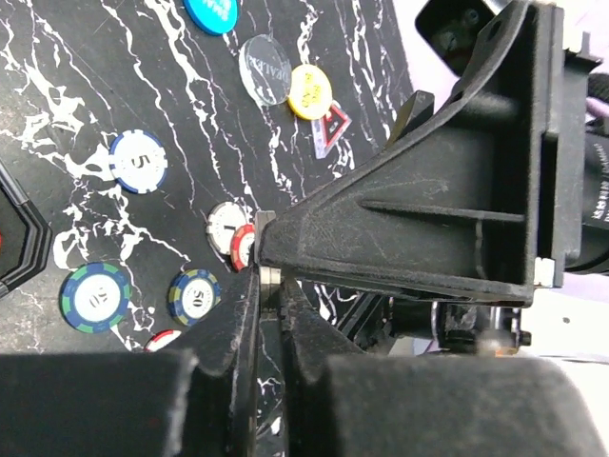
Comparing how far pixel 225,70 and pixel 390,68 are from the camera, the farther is pixel 390,68.
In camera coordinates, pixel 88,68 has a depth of 23 centimeters.
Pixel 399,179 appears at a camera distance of 14 centimeters.
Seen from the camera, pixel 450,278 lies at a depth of 12 centimeters.
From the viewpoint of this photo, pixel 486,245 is 14 centimeters away.
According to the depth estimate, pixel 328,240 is 13 centimeters from the camera.
